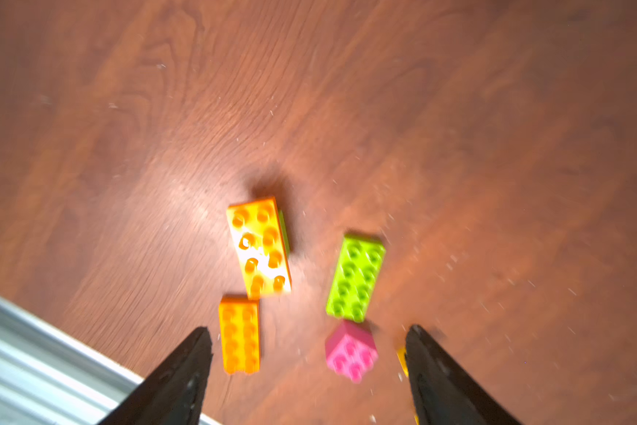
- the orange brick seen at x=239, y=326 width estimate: 31 mm
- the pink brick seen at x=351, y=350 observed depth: 201 mm
